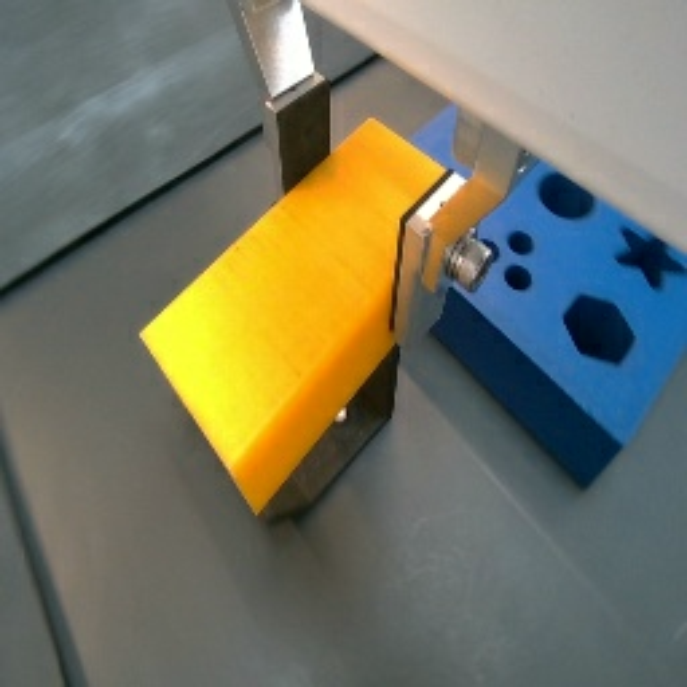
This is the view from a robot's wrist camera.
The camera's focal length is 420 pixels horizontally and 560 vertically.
Measured from the camera, the spot at pixel (189, 264) is 0.373m away.
The depth at the spot at pixel (44, 575) is 0.259m.
The spot at pixel (154, 422) lies at roughly 0.304m from the camera.
In camera coordinates, the spot at pixel (629, 352) has a depth of 0.257m.
